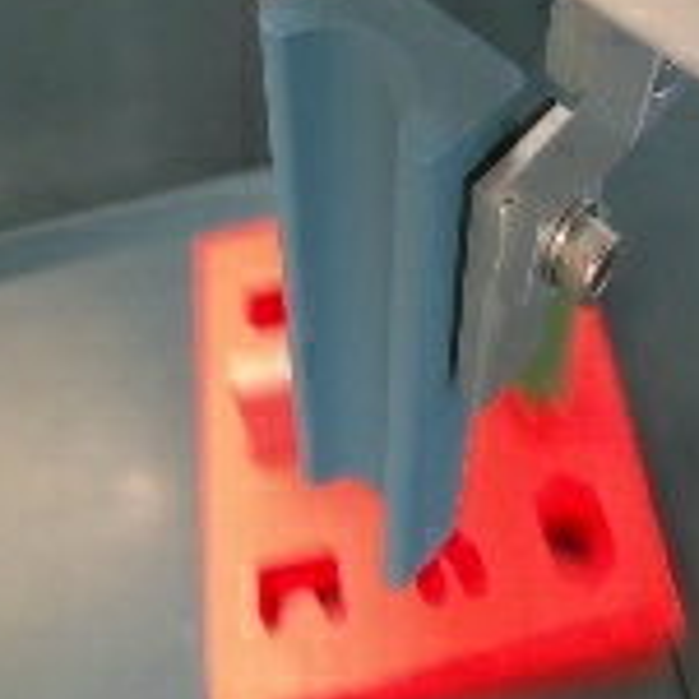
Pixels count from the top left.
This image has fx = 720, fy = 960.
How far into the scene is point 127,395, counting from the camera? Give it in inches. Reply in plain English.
Its depth is about 18.9 inches.
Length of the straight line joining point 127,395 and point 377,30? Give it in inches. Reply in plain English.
Around 15.7 inches, point to point.
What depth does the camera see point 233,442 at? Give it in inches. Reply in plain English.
I'd say 15.7 inches.
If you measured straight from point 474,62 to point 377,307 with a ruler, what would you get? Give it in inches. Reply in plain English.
My estimate is 1.8 inches.
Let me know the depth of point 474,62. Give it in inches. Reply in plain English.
It's roughly 4.4 inches from the lens.
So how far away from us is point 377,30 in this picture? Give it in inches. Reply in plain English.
The depth is 4.6 inches.
